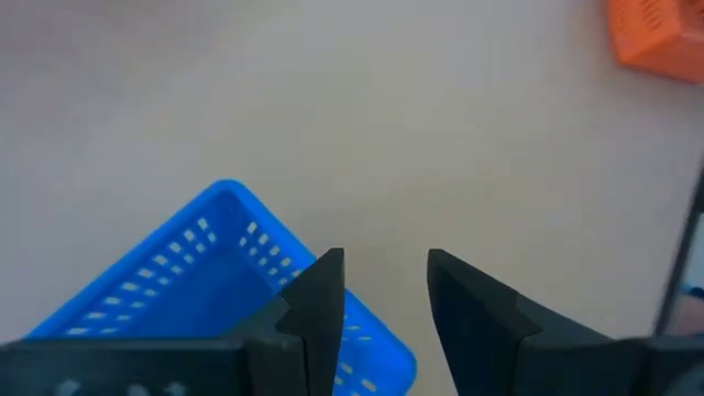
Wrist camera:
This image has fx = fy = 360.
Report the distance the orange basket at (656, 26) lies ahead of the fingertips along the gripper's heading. 23.6 centimeters
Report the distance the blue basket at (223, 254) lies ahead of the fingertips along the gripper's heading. 6.8 centimeters
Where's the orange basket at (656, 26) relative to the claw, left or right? right
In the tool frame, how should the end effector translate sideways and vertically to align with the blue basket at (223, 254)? left: 7.9 centimeters / down: 3.4 centimeters
